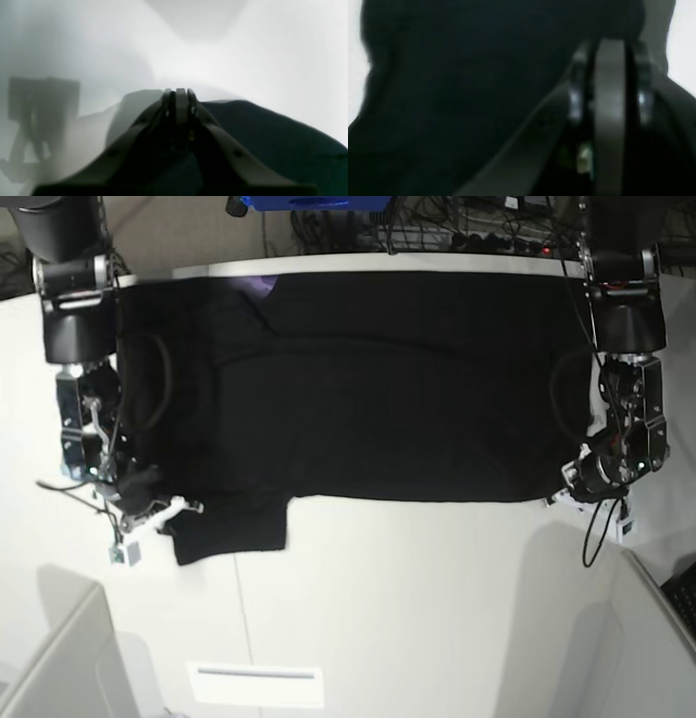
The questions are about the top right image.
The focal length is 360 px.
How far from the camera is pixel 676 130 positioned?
0.078 meters

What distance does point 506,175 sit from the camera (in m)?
0.074

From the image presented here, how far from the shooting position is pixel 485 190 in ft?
0.233

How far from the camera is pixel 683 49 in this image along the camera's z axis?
0.184 metres

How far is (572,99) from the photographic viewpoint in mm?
94

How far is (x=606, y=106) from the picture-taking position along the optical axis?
0.091 m
